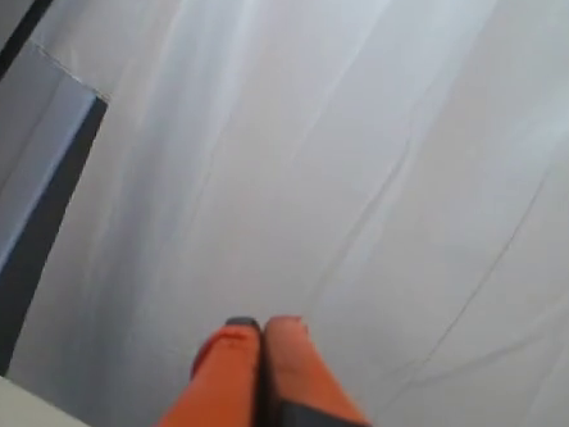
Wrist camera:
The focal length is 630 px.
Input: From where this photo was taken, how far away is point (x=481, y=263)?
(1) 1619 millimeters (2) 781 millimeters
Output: (2) 781 millimeters
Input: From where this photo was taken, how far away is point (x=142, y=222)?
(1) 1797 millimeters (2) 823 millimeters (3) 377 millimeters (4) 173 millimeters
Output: (2) 823 millimeters
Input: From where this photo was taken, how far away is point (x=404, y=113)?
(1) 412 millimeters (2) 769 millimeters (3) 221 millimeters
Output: (2) 769 millimeters
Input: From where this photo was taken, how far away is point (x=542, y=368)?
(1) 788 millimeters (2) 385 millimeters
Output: (1) 788 millimeters
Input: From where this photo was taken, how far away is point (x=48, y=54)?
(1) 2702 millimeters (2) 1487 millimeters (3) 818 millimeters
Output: (3) 818 millimeters
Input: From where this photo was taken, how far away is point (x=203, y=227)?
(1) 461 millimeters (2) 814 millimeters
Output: (2) 814 millimeters
